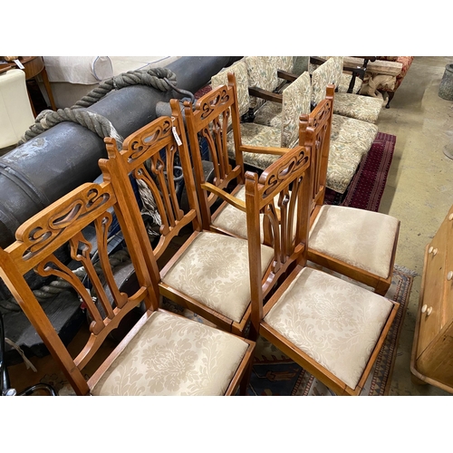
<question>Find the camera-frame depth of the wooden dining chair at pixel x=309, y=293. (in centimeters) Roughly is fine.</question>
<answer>The z-distance from the camera to the wooden dining chair at pixel x=309, y=293 is 160 centimeters.</answer>
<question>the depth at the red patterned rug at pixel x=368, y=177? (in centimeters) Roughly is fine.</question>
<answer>The red patterned rug at pixel x=368, y=177 lies at roughly 281 centimeters from the camera.</answer>
